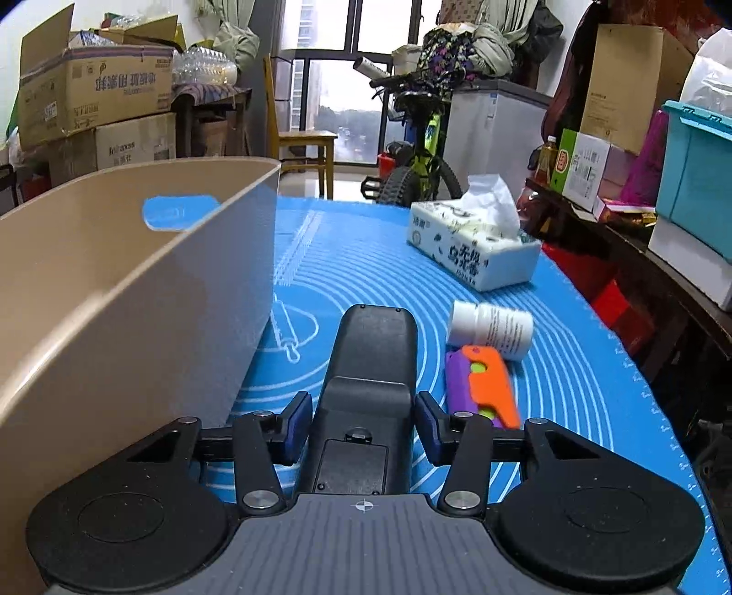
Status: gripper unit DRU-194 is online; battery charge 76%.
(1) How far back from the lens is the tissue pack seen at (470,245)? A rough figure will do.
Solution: 12 inches
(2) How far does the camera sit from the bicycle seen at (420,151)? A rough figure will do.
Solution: 35 inches
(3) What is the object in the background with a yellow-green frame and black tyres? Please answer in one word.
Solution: Bicycle
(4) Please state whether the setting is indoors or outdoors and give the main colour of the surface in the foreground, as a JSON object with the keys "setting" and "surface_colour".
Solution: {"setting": "indoors", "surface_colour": "blue"}
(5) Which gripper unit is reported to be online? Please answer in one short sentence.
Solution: The gripper unit reported to be online is DRU-194.
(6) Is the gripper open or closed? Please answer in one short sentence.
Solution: The gripper is open, with its two fingers apart.
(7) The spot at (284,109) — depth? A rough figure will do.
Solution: 86 inches
